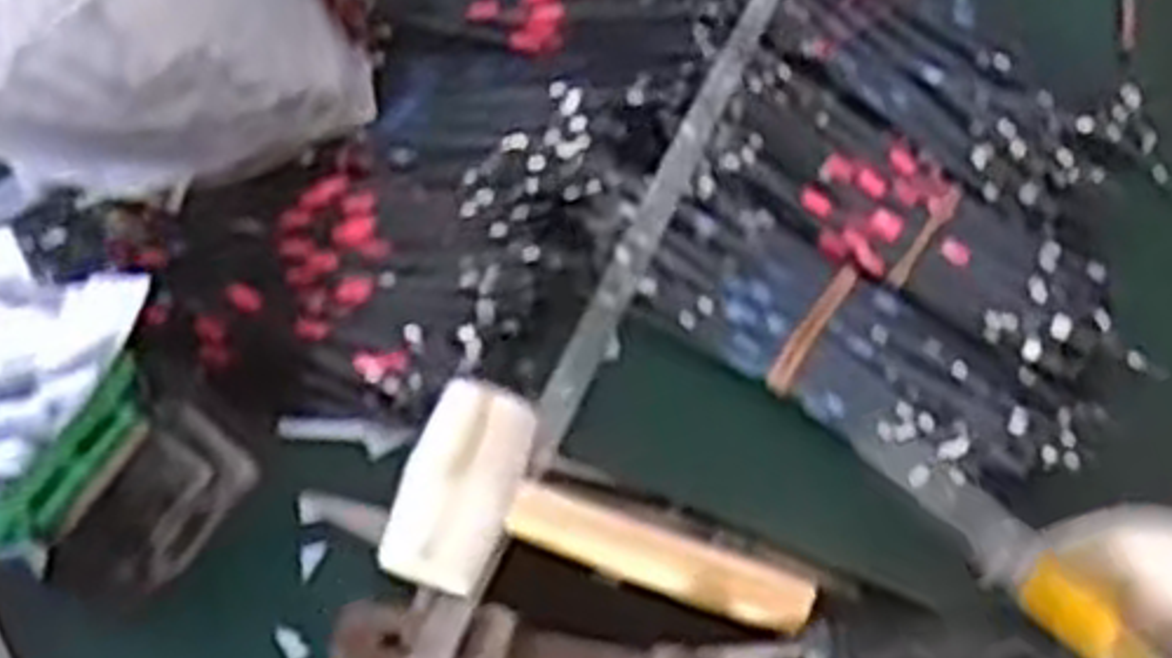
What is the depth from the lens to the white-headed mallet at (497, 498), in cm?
67.8
